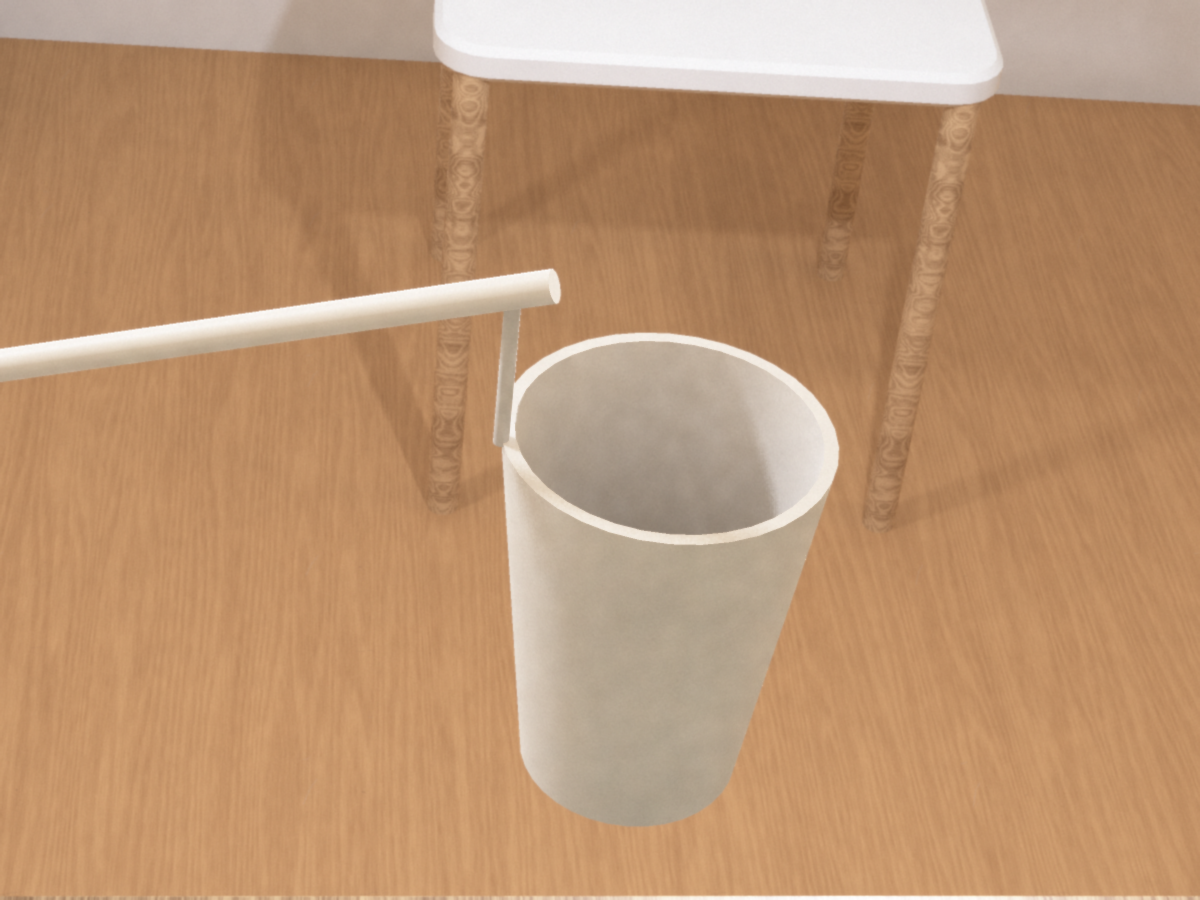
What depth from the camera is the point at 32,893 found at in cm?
190.3

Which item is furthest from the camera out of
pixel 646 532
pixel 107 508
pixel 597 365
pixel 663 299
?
pixel 663 299

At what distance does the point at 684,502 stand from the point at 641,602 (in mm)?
65

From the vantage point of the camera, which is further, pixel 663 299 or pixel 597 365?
pixel 663 299

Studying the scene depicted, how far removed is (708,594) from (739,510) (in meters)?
0.057

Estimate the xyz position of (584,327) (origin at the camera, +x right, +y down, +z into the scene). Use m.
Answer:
(-0.015, -0.116, 2.505)

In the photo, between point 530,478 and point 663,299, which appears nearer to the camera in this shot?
point 530,478

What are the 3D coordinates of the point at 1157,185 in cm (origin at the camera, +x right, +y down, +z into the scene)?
(58.8, -27.9, 279.6)

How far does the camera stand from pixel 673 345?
0.580 meters

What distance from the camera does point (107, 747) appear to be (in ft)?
6.636

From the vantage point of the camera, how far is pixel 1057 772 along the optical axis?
2.094 metres

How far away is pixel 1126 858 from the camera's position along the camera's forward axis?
2.027 metres

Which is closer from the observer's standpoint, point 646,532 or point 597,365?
point 646,532

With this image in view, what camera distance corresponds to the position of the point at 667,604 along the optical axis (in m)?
0.539

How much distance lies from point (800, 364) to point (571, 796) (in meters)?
1.916

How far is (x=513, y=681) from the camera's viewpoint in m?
2.119

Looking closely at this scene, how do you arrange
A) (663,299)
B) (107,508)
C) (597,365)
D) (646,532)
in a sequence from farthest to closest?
(663,299)
(107,508)
(597,365)
(646,532)

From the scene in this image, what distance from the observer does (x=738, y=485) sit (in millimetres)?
591

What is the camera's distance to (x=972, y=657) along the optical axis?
2191 mm

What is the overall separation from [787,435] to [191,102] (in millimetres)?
2257

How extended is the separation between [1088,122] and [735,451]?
2379mm

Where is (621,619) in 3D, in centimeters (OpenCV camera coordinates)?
(0.4, 3.5, 54.4)

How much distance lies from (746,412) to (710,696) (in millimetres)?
64
